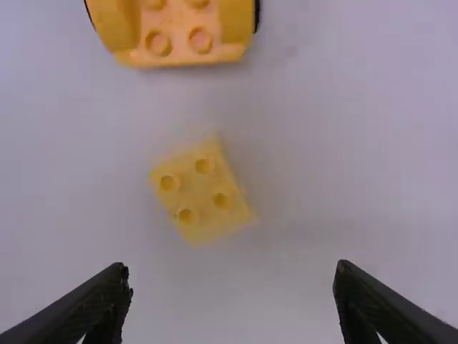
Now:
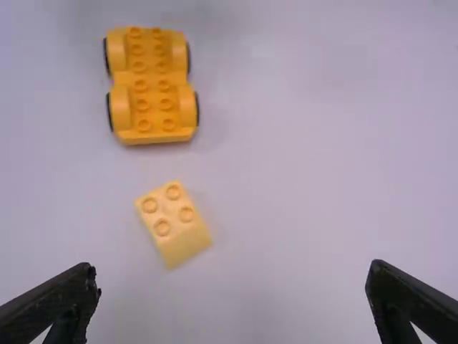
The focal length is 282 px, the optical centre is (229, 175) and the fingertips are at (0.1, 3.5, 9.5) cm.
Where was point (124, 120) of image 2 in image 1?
[118, 33]
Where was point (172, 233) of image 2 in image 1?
[199, 216]
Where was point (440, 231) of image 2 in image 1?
out of view
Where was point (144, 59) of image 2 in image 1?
out of view
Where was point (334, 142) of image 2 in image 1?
out of view
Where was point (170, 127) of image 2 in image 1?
[203, 44]
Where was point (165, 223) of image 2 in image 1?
[191, 205]
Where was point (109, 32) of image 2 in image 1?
out of view
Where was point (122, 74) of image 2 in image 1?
out of view
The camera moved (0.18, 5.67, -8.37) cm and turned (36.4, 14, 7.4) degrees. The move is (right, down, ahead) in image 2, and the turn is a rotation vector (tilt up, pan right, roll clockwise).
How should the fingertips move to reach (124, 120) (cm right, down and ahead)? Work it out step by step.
Same point in image 1: (118, 33)
Lens distortion: small
Without the rotation = (118, 33) rotated by (-36.4, -14, -7.4) degrees = (34, 239)
Parallax in y = 239 - 120 = 119 px
Pixels from centre = 239 - 175 = 64 px
Depth = (focal length · move down - pixels from centre · move ahead) / parallax = (282 · 5.67 - 64 · (-8.37)) / 119 = (1598.94 - (-535.68)) / 119 = 2134.62 / 119 = 17.9 cm
Right of the camera = (x - centre x) · depth / focal length = (124 - 229) · 17.9 / 282 = -6.7 cm
Down from the camera = (y - centre y) · depth / focal length = (120 - 175) · 17.9 / 282 = -3.5 cm
Offset = (right, down, depth) - fingertips = (-6.7, -3.5, 17.9) - (0.1, 3.5, 9.5) = (-6.8, -7.0, 8.4) cm
If I closed now, would that point be between the fingertips? no
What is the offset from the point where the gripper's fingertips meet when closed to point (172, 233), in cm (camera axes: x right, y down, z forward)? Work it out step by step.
Same point in image 1: (199, 216)
Lens distortion: small
Without the rotation = (199, 216) rotated by (-36.4, -14, -7.4) degrees = (119, 480)
Parallax in y = 480 - 233 = 247 px
Pixels from centre = 480 - 175 = 305 px
Depth = (focal length · move down - pixels from centre · move ahead) / parallax = (282 · 5.67 - 305 · (-8.37)) / 247 = (1598.94 - (-2552.85)) / 247 = 4151.79 / 247 = 16.8 cm
Right of the camera = (x - centre x) · depth / focal length = (172 - 229) · 16.8 / 282 = -3.4 cm
Down from the camera = (y - centre y) · depth / focal length = (233 - 175) · 16.8 / 282 = 3.5 cm
Offset = (right, down, depth) - fingertips = (-3.4, 3.5, 16.8) - (0.1, 3.5, 9.5) = (-3.5, 0.0, 7.3) cm
If I closed now, would that point be between the fingertips? no
